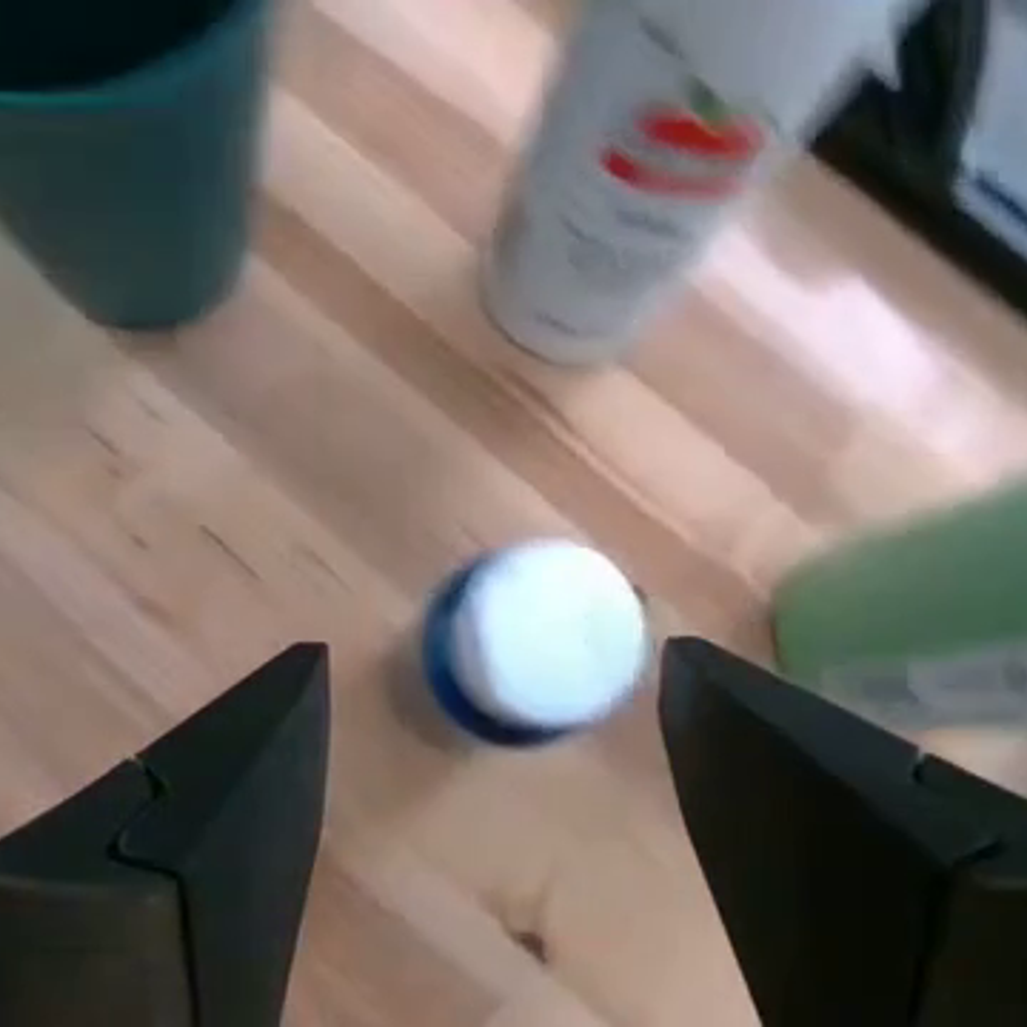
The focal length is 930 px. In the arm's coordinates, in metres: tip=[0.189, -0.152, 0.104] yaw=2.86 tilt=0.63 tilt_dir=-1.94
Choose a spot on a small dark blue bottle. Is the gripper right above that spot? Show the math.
Small dark blue bottle: pixel (534, 643)
Going straight down, the gripper lands at: (482, 692)
Offset right in the image ~ 0.008 m
Offset up in the image ~ 0.006 m
Image right, in the arm's axes = (cos(yaw), sin(yaw)) = (cos(2.86), sin(2.86)) = (-0.961, 0.278)
Image up, in the arm's axes = (-sin(yaw), cos(yaw)) = (-0.278, -0.961)
Move = offset right * image right + offset up * image up = 0.008 * (-0.961, 0.278) + 0.006 * (-0.278, -0.961) = (-0.009, -0.004) m
Goal = tip + move = (0.189, -0.152) + (-0.009, -0.004) = (0.180, -0.156) m
Length of the move = sqrt((-0.009)**2 + (-0.004)**2) = 0.010 m
Lined up (within 0.02 m)? 0.010 < 0.02, so yes
